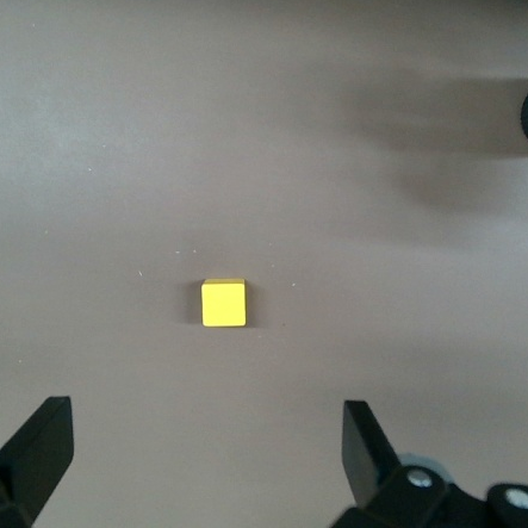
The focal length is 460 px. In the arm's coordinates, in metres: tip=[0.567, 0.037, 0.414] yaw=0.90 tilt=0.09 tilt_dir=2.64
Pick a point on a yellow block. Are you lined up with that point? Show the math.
Yellow block: pixel (222, 296)
Where the gripper would land: (235, 286)
Offset right in the image ≈ -0.016 m
Offset up in the image ≈ -0.011 m
Image right, in the arm's axes = (cos(yaw), sin(yaw)) = (cos(0.90), sin(0.90)) = (0.622, 0.783)
Image up, in the arm's axes = (-sin(yaw), cos(yaw)) = (-0.783, 0.622)
Move = offset right · image right + offset up · image up = -0.016 · (0.622, 0.783) + (-0.011) · (-0.783, 0.622) = (-0.001, -0.019) m
New position = tip + move = (0.567, 0.037) + (-0.001, -0.019) = (0.566, 0.018) m
Length of the move = √((-0.001)² + (-0.019)²) = 0.019 m
Lined up (within 0.02 m)? 0.019 < 0.02, so yes
